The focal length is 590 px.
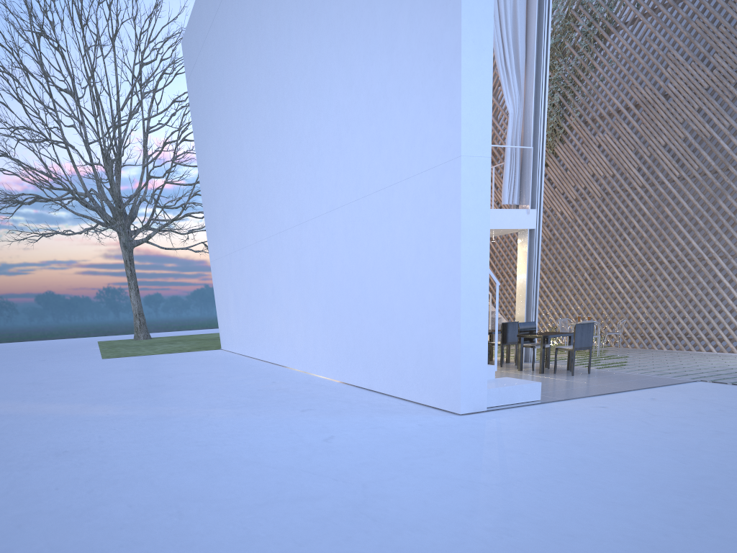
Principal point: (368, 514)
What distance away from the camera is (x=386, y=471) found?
2.55m

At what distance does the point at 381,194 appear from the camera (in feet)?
13.2

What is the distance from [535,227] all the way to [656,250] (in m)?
1.73

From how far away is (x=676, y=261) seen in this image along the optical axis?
20.4 feet

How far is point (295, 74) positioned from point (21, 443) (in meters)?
3.89

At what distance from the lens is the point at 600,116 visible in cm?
666

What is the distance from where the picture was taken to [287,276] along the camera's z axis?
6189mm

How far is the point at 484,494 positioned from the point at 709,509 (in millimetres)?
737

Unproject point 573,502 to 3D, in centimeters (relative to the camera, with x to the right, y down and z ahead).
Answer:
(72, -4, 206)

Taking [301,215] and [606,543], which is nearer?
[606,543]

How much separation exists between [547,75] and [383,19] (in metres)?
2.31

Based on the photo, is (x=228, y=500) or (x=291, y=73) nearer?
(x=228, y=500)

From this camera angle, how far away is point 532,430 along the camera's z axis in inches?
124

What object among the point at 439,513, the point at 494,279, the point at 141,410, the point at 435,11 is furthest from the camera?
the point at 141,410

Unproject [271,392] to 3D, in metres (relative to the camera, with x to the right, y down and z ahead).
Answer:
(-0.82, -1.04, 5.02)

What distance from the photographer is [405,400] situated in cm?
425

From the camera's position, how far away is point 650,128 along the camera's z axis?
6134 mm

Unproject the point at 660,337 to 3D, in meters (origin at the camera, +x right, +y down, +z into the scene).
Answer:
(3.28, -1.99, 6.65)

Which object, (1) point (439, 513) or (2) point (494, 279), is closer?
(1) point (439, 513)

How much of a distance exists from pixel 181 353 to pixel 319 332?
4.96m

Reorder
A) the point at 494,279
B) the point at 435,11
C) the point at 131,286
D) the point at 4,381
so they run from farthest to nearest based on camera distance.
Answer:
the point at 131,286 → the point at 4,381 → the point at 494,279 → the point at 435,11

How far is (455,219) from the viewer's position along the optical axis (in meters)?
3.30

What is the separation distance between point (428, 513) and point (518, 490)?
41cm
